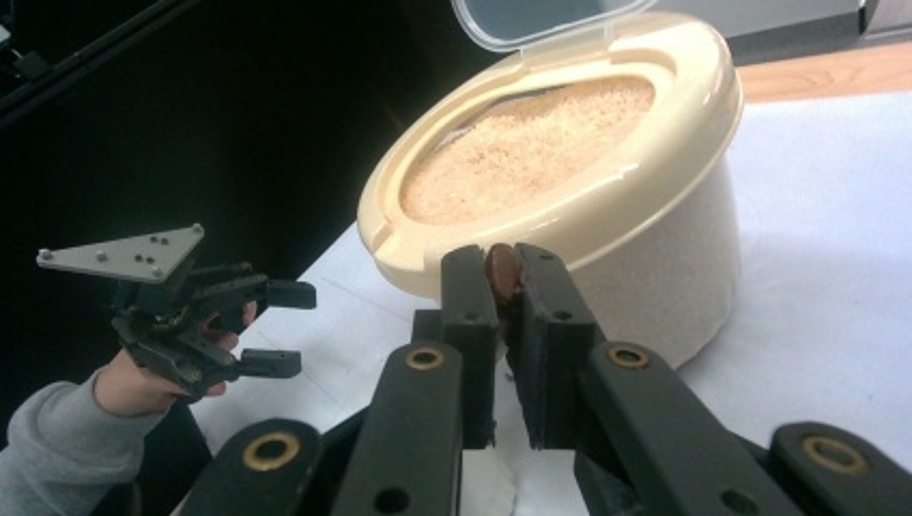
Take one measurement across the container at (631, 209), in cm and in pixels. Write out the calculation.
Real span ≈ 19.0 cm
Edge pixels: (420, 118), (732, 203)
Span in the image = √((732 - 420)² + (203 - 118)²) = 323 px
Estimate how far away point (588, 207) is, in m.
0.167
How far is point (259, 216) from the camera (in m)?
1.212
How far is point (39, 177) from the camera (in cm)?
91.9
